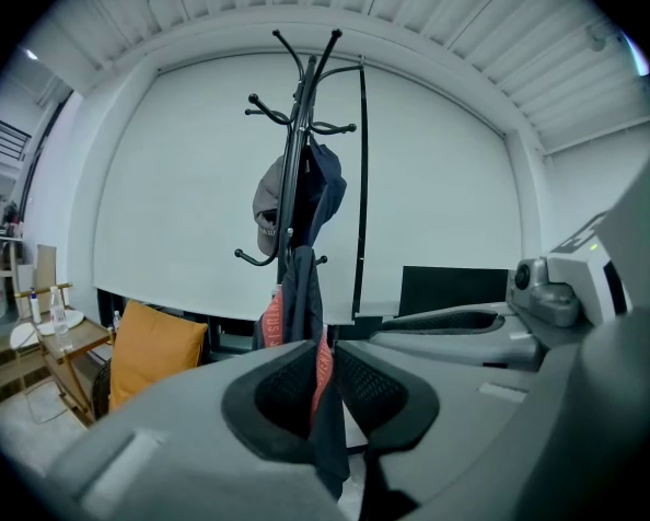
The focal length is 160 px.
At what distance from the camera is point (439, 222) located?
824 mm

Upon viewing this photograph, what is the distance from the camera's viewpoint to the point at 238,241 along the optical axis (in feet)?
2.224

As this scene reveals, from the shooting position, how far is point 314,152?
32.1 centimetres

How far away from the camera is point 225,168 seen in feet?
2.183

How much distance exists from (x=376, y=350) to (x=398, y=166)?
3.215 ft

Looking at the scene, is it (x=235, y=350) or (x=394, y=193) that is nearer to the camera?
(x=394, y=193)

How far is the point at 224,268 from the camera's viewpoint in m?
0.670

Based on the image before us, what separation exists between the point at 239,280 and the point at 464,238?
50.79 inches

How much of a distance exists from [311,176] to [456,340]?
40.4cm

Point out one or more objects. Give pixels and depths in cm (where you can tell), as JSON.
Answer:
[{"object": "fabric", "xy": [302, 296]}, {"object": "rack", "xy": [300, 116], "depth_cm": 32.1}]

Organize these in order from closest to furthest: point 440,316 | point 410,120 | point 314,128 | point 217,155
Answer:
point 440,316, point 314,128, point 217,155, point 410,120

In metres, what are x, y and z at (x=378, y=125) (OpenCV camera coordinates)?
(0.307, -0.788, 0.777)

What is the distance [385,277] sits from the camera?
0.777 metres

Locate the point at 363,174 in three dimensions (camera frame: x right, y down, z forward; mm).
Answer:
(194, -432, 762)

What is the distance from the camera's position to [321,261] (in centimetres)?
43.5

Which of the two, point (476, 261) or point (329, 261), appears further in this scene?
point (476, 261)

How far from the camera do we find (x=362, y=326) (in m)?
1.152

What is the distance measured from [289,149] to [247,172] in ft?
1.549
